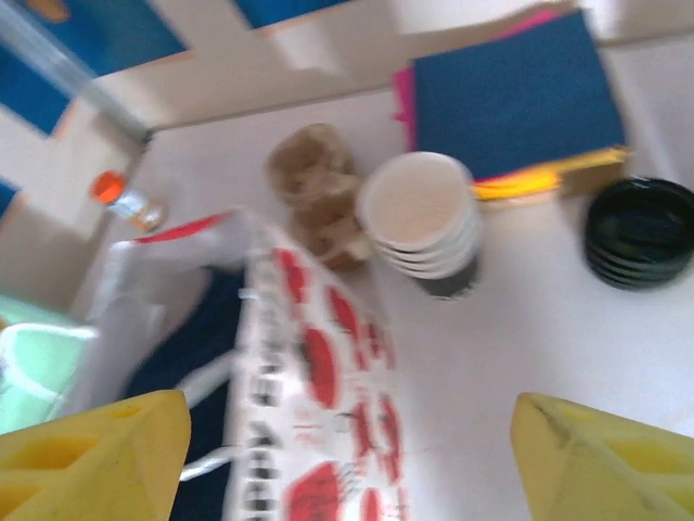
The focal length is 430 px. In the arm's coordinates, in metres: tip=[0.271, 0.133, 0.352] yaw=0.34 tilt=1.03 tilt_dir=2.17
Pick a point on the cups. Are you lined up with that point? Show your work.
Cups: at (418, 223)
Where the gripper would land, going straight down: (505, 476)
Gap right in the picture ≈ -0.022 m
Gap up in the picture ≈ 0.173 m
Picture right, in the arm's axes = (cos(yaw), sin(yaw)) = (cos(0.34), sin(0.34)) = (0.943, 0.333)
Picture up, in the arm's axes = (-sin(yaw), cos(yaw)) = (-0.333, 0.943)
Move = gap right × picture right + gap up × picture up = -0.022 × (0.943, 0.333) + 0.173 × (-0.333, 0.943) = (-0.078, 0.156) m
Goal = tip + move = (0.271, 0.133) + (-0.078, 0.156) = (0.193, 0.289) m
Length of the move = √((-0.078)² + 0.156²) = 0.174 m
Lined up (within 0.02 m)? 0.174 ≥ 0.02, so no
